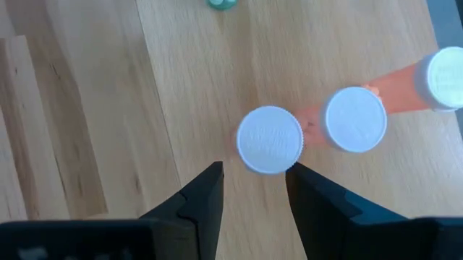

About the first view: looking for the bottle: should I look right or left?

right

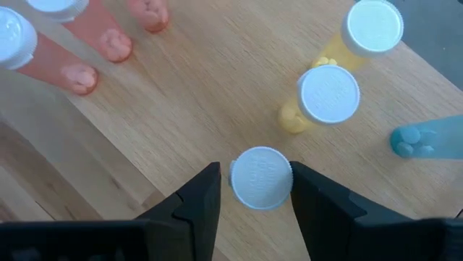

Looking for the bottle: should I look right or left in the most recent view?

left

